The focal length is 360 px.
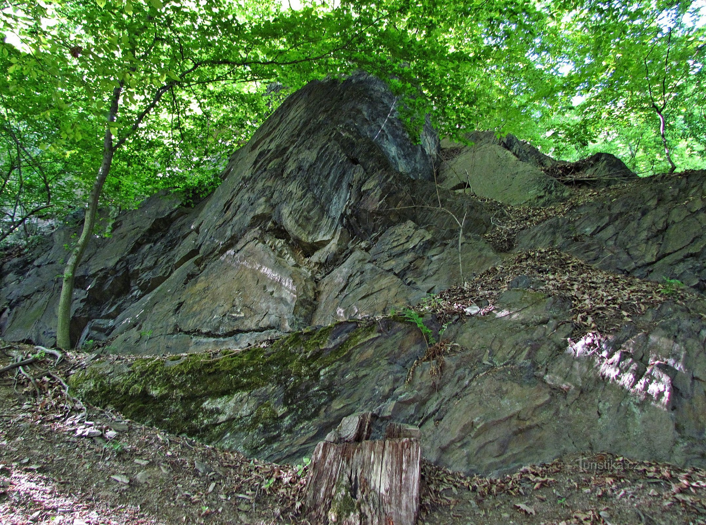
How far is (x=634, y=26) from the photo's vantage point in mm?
9289

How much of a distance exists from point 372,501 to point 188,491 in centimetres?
202

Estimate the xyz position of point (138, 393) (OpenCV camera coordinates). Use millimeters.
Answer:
(-3215, 1965, 5422)

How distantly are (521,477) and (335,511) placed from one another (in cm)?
207

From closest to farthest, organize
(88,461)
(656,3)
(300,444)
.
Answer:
(88,461) → (300,444) → (656,3)

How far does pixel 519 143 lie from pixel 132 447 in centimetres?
1709

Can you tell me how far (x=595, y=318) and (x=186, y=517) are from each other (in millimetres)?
5748

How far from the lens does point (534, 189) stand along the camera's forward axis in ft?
38.5

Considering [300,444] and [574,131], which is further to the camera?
[574,131]

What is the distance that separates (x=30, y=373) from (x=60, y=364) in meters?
0.43

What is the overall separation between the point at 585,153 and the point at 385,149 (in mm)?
15297

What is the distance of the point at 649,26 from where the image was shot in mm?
9844

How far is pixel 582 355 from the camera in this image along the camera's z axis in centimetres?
490

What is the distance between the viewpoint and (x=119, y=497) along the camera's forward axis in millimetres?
3574

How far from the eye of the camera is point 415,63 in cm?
973

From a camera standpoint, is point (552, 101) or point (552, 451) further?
point (552, 101)

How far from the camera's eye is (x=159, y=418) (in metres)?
5.23

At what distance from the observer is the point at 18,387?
540 cm

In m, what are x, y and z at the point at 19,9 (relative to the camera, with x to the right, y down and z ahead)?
(-4.85, -3.68, 5.25)

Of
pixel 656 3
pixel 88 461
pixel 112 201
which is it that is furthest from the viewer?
pixel 112 201

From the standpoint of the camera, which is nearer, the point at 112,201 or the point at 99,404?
the point at 99,404

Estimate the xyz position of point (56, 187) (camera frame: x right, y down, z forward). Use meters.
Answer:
(-12.28, -3.10, 14.97)

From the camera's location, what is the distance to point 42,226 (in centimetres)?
1677
